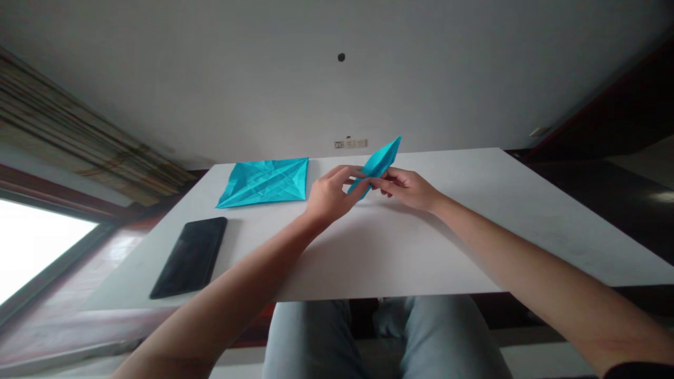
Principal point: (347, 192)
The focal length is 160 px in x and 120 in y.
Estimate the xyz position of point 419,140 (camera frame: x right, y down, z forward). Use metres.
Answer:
(0.564, -0.541, 1.281)

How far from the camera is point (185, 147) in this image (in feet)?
4.110

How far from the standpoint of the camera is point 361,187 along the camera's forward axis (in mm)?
276

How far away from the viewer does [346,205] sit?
0.266 m

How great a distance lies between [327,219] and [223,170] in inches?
16.98

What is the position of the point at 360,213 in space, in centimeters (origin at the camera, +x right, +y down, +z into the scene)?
(2.7, 5.9, 33.4)

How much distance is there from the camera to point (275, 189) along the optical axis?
415mm

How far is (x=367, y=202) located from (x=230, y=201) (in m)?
0.319

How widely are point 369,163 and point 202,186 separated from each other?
45.7 cm

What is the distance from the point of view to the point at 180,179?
147.5 centimetres

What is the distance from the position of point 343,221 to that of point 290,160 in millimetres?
321

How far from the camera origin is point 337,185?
0.820 ft

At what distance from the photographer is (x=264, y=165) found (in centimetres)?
47.8

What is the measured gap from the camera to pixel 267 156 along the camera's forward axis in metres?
1.345

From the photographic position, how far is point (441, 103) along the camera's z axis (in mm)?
1235

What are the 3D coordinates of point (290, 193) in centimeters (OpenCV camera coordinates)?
(-13.6, 0.5, 38.8)

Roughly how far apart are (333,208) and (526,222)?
0.355 meters
